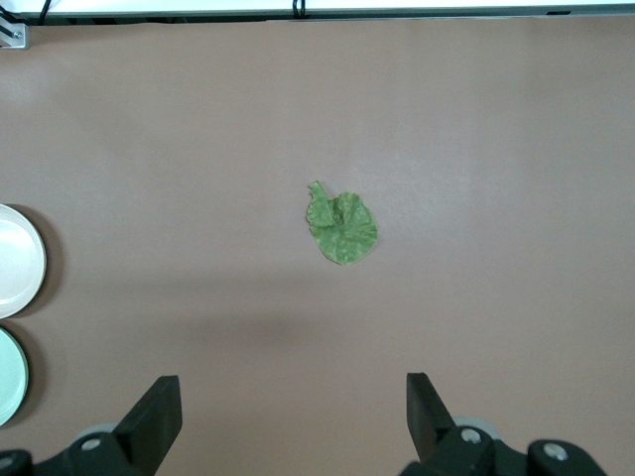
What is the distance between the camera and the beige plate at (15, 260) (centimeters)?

That's 64.3 centimeters.

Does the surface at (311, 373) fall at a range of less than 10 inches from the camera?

No

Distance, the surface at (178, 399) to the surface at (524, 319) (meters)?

The distance is about 0.617 meters.

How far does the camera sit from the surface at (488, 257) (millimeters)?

Around 623 millimeters.

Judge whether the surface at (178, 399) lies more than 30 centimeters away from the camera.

No

